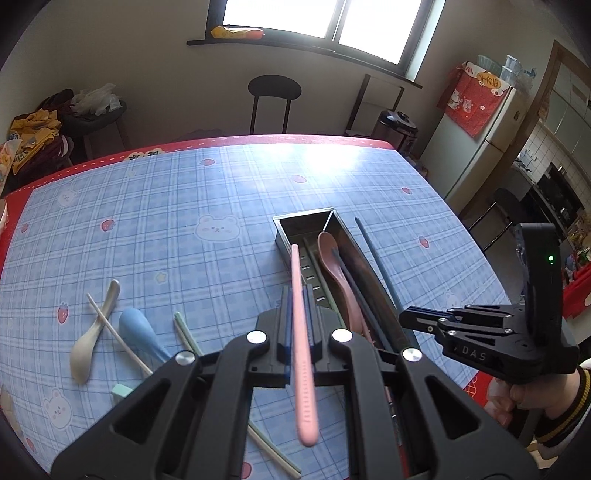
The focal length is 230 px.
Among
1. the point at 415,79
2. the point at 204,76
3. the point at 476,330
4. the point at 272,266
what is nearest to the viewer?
the point at 476,330

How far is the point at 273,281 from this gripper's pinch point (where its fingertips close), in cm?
16.1

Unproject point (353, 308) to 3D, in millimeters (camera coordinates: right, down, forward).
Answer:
(72, 87, 264)

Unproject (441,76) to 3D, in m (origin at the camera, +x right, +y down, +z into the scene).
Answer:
(1.186, -1.307, 1.211)

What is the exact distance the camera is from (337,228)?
32.4 centimetres

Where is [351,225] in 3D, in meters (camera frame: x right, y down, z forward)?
(0.095, -0.020, 0.381)

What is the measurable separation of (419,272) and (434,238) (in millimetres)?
118

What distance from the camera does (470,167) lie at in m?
1.293

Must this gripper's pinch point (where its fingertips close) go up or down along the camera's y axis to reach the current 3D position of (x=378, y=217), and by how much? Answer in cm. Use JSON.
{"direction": "up", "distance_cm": 7.3}

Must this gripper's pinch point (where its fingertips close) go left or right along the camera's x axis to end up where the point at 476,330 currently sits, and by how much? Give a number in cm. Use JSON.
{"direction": "right", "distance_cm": 14.0}

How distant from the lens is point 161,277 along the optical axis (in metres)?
0.253

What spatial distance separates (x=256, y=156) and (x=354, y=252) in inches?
11.50

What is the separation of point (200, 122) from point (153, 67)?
42.5 cm

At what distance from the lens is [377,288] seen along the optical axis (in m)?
0.267

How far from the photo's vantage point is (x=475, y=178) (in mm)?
1410

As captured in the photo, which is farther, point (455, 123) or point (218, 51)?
point (455, 123)

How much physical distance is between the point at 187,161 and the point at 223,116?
33.00 inches

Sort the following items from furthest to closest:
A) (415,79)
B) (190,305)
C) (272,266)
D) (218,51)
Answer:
(415,79) > (218,51) > (272,266) > (190,305)

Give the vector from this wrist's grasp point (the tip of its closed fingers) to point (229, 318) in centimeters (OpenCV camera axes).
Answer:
(-7.6, 5.9, 11.4)

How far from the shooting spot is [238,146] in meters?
0.466

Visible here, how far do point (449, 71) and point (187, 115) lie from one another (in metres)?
1.978

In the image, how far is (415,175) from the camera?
571 millimetres

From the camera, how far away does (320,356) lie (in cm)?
7.0

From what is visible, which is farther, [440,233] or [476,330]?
[440,233]

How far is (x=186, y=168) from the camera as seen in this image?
0.389 metres

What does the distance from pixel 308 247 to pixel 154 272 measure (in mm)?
218

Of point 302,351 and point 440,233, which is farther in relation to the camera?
point 440,233
